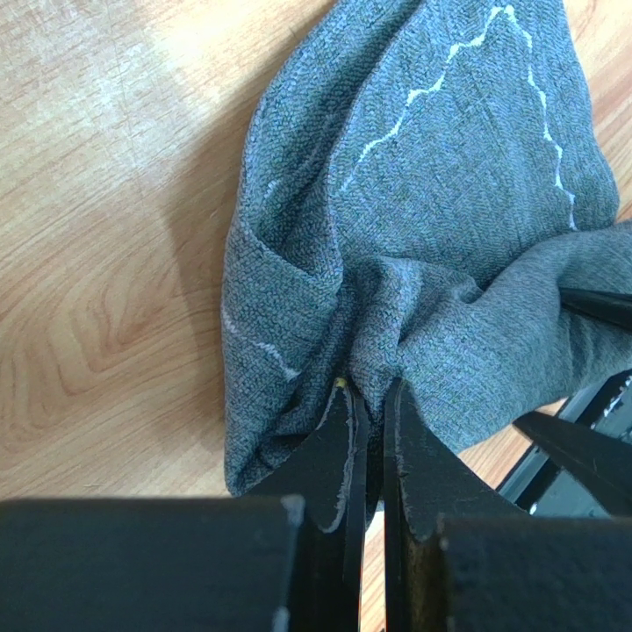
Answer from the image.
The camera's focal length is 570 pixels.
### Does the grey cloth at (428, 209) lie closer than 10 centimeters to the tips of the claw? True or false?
True.

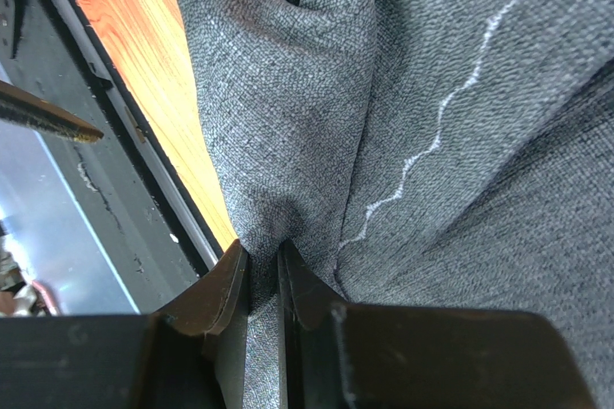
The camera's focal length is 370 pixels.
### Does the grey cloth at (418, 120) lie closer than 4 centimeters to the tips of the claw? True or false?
False.

